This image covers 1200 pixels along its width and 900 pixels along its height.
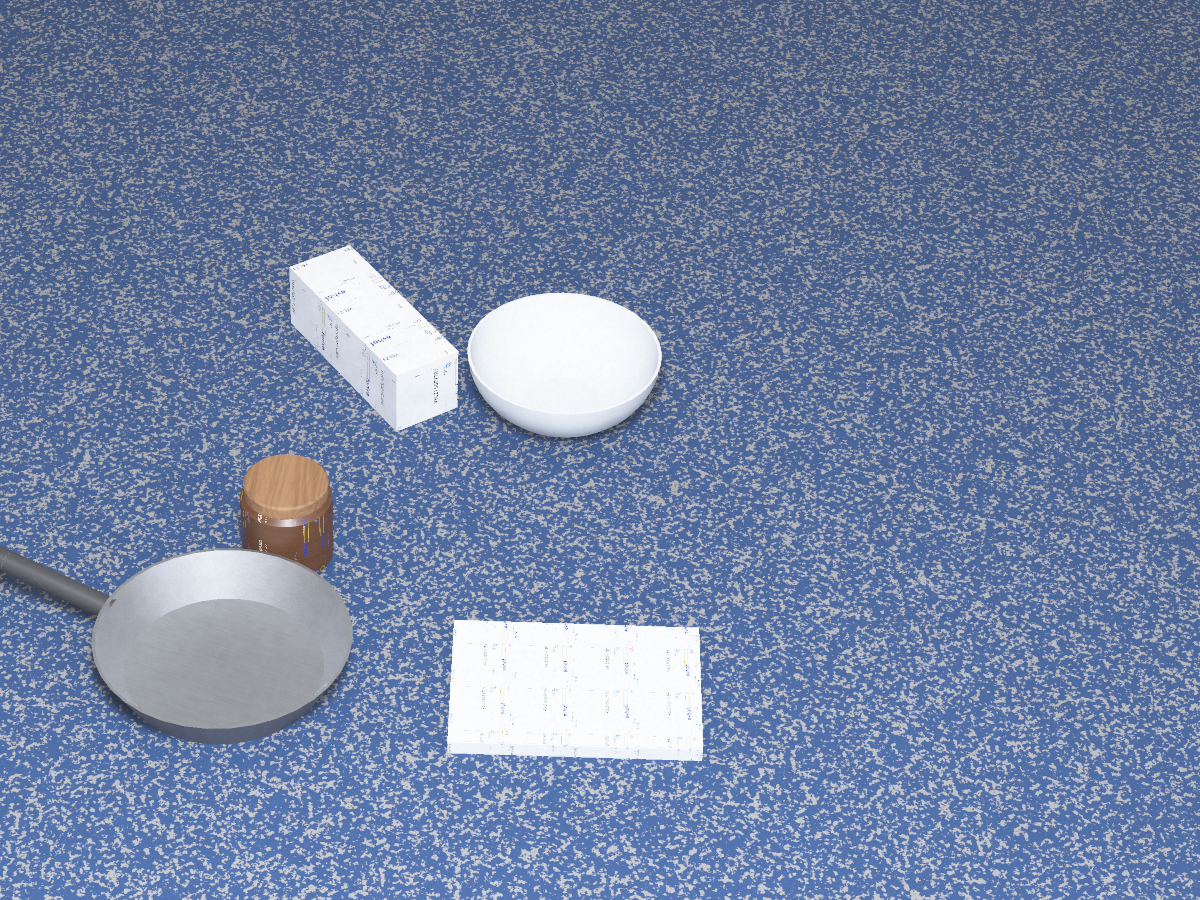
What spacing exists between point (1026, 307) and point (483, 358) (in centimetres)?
61.4

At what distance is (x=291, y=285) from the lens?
318.6 centimetres

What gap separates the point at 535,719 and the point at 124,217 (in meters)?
0.904

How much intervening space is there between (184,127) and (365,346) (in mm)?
544

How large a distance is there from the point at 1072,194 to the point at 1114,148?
0.113 meters

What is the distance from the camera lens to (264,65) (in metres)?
3.596

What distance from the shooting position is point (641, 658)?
2.836 metres

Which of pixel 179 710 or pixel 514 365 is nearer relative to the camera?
pixel 179 710

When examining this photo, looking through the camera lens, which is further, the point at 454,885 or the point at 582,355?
the point at 582,355

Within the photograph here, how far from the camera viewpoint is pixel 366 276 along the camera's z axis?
3166mm

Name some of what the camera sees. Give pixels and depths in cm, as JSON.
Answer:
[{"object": "bowl", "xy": [564, 363], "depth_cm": 317.7}, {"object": "box", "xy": [374, 337], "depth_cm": 308.9}]

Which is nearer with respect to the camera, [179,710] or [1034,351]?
[179,710]

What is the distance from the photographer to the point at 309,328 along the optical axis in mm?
3186

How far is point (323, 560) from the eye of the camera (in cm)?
291.8

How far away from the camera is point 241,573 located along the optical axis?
2886 mm

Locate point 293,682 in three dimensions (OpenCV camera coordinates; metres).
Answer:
(-0.285, 0.216, 2.808)

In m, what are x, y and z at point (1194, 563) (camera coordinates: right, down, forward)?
(0.589, 0.113, 2.993)

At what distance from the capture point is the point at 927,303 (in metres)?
3.297
